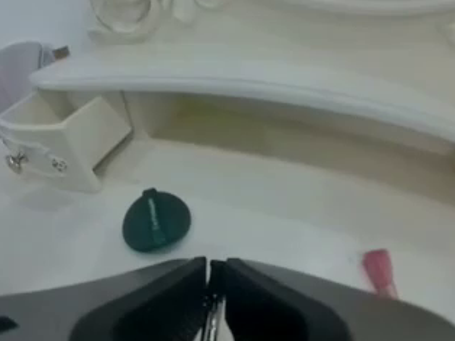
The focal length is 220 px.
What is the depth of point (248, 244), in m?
0.156
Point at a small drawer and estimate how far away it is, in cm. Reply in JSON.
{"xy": [54, 140], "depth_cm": 15.7}
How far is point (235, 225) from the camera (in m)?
0.168
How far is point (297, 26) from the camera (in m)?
0.209
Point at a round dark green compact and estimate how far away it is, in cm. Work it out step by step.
Pixel: (157, 219)
Edges: (131, 247), (179, 199)
Span in pixels = sqrt((179 - 131)^2 + (247 - 199)^2) = 68 px
Real span: about 5.3 cm
Distance from the camera = focal length * real span / span in pixels = 220 * 5.3 / 68 = 17.1 cm
